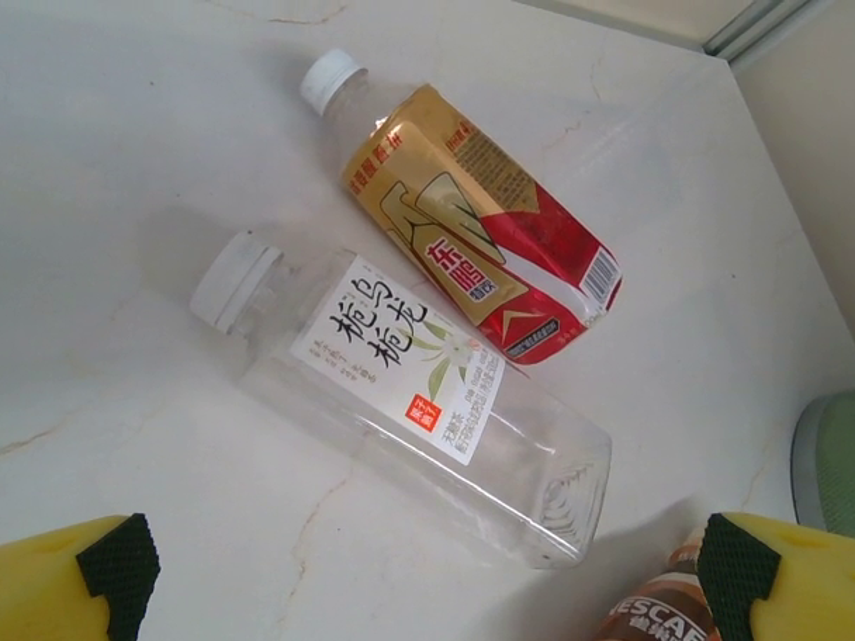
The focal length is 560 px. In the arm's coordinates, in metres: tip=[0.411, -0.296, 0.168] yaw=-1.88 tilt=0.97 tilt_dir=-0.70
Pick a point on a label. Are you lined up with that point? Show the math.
Label: pixel (380, 343)
Going straight down, the gripper lands at: (237, 563)
Gap right in the picture ≈ 0.034 m
Gap up in the picture ≈ 0.078 m
Picture right, in the arm's axes = (cos(yaw), sin(yaw)) = (cos(-1.88), sin(-1.88)) = (-0.304, -0.953)
Picture up, in the arm's axes = (-sin(yaw), cos(yaw)) = (0.953, -0.304)
Move = gap right × picture right + gap up × picture up = 0.034 × (-0.304, -0.953) + 0.078 × (0.953, -0.304) = (0.064, -0.056) m
New position = tip + move = (0.411, -0.296) + (0.064, -0.056) = (0.475, -0.352) m
Distance to move = √(0.064² + (-0.056)²) = 0.085 m
Lined up (within 0.02 m)? 0.085 ≥ 0.02, so no
